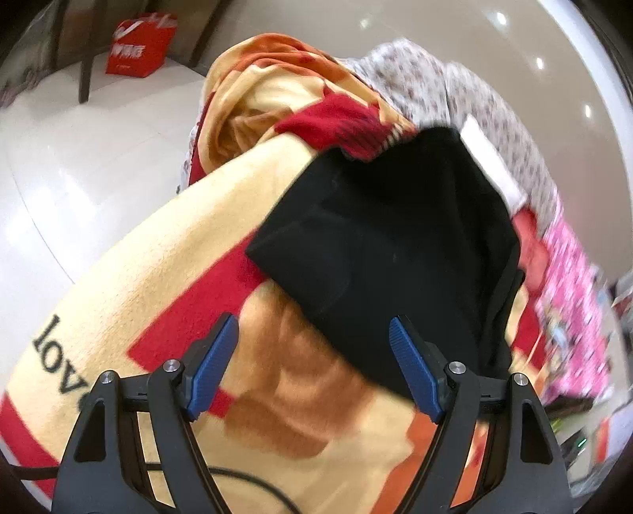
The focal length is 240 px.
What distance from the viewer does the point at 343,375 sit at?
0.454 ft

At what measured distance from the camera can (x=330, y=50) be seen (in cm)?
85.8

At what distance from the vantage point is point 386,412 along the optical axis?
0.456 ft

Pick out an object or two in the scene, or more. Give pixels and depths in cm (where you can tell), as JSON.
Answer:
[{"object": "pants", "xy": [376, 237]}, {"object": "chair leg", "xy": [85, 75]}, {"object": "blanket", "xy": [139, 285], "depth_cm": 9.4}, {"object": "red bag", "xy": [139, 48]}]

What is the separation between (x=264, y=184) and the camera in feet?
0.56

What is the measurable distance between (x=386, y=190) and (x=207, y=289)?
0.16 meters

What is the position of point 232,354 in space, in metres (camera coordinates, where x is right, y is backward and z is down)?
(-0.037, -0.100, 0.043)

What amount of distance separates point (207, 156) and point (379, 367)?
1.206 feet

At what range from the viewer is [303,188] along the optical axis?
0.17 m

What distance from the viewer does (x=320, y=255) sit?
0.475 ft

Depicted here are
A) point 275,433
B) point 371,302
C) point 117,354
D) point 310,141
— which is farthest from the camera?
point 310,141

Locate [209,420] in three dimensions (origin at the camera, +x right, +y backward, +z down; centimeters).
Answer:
(-4.8, -8.6, 7.4)

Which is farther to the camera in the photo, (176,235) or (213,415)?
(176,235)

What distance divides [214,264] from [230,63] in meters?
0.34

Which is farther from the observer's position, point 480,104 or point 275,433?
point 480,104

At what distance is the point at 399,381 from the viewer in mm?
147

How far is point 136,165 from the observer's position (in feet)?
2.08

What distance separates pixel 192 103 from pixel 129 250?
1.21 metres
